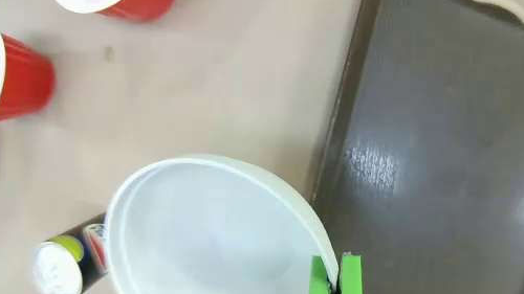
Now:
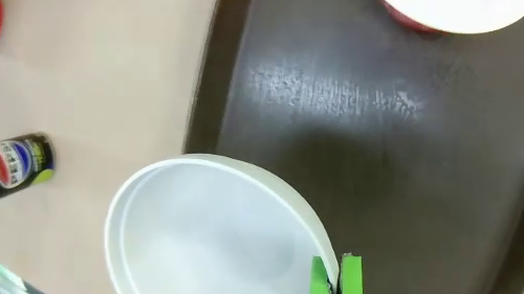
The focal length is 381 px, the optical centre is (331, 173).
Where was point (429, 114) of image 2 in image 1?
[481, 199]
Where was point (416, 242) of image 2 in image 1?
[469, 291]
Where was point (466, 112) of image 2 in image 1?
[505, 196]
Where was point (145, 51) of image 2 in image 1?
[249, 144]
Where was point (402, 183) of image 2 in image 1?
[462, 250]
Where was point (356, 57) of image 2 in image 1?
[434, 158]
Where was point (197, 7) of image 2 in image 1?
[302, 109]
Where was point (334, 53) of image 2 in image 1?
[418, 156]
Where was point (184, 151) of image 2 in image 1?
hidden
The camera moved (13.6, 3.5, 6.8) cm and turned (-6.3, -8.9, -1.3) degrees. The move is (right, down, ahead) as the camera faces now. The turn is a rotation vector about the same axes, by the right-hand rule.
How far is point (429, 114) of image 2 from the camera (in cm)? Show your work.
Match in image 1: (481, 199)
Lens distortion: too large to triangulate
Depth ≈ 27.3 cm
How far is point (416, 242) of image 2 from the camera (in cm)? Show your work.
Match in image 1: (469, 291)
Lens distortion: too large to triangulate
Depth ≈ 29.5 cm
